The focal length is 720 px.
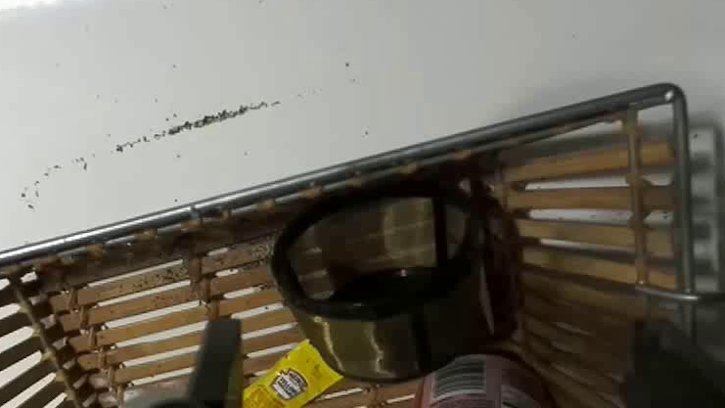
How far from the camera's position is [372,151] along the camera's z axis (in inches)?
13.31

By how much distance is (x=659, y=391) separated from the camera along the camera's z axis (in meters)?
0.147

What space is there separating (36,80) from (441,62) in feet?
0.594

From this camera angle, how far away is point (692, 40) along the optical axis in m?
0.334

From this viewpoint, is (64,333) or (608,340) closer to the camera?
(608,340)

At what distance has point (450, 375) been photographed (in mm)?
352

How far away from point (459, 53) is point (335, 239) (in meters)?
0.099

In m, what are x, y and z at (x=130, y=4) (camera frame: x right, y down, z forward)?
(-0.100, -0.086, 0.308)

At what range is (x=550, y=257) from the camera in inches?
12.81

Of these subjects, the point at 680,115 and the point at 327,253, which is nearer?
the point at 680,115

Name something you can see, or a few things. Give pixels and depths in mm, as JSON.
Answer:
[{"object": "dark round cup", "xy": [348, 340], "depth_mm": 282}, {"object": "yellow packet", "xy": [286, 390], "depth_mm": 373}]

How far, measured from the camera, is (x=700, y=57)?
337 mm

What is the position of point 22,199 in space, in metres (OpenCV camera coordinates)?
(-0.164, -0.003, 0.333)

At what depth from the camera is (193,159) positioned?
33.3 centimetres

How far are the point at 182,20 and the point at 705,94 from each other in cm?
23.7

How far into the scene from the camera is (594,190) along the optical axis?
289mm

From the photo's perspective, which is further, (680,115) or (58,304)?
(58,304)

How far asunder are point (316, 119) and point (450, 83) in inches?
2.45
